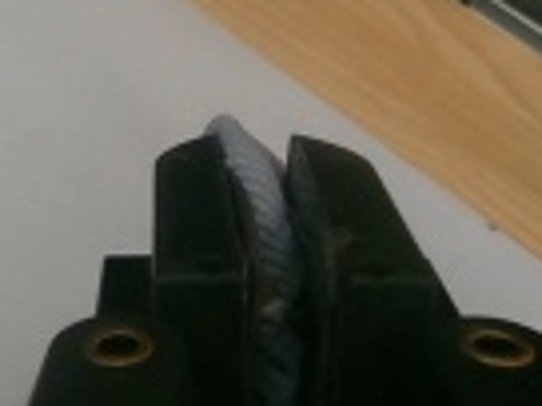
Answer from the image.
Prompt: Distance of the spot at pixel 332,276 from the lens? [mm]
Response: 82 millimetres

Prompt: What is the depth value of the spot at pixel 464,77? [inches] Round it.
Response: 14 inches

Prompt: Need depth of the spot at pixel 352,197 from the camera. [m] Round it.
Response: 0.10 metres

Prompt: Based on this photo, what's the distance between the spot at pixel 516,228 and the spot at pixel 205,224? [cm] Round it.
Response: 25 centimetres

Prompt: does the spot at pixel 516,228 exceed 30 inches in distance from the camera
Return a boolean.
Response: False

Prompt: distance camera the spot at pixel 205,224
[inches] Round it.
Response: 3 inches

